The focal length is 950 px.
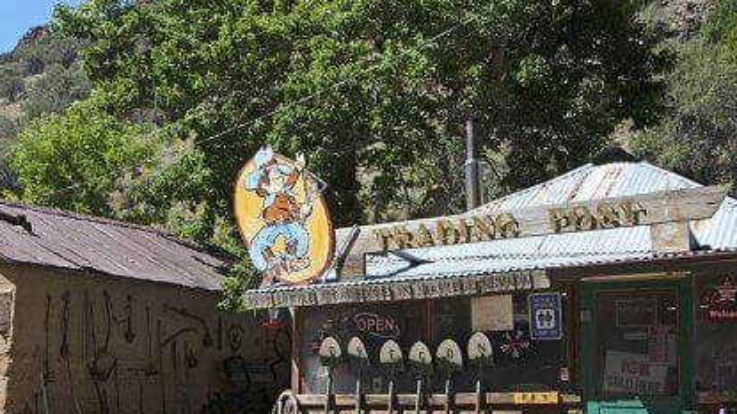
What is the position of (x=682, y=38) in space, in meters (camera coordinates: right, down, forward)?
(13.75, -7.40, 43.21)

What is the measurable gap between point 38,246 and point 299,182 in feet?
21.5

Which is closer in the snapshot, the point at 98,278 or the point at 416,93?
the point at 98,278

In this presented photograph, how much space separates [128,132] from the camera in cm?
3431

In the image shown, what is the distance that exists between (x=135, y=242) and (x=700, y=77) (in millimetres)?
20774

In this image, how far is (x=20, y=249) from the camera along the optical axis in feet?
49.7

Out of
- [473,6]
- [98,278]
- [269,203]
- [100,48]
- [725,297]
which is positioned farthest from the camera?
[100,48]

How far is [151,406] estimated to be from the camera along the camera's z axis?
1685cm

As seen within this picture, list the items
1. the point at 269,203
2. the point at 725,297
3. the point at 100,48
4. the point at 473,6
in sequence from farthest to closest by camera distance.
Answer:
the point at 100,48 > the point at 473,6 > the point at 269,203 > the point at 725,297

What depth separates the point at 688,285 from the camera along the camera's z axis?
32.5 feet

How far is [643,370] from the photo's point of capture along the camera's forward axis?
998cm

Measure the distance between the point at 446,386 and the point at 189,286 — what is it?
26.6ft

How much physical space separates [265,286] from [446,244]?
2.42m

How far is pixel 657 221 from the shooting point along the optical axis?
32.2 feet

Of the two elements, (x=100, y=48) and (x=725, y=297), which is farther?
(x=100, y=48)

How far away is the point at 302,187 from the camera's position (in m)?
11.6

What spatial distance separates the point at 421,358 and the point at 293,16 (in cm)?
1173

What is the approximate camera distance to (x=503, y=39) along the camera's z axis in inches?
759

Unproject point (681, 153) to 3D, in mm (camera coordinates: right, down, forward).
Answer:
(9505, -1618, 29961)

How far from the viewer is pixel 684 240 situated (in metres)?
9.66

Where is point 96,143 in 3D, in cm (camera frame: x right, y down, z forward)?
(-998, -235, 3449)

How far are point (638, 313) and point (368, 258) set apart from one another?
3.74m

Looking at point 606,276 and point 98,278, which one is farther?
point 98,278
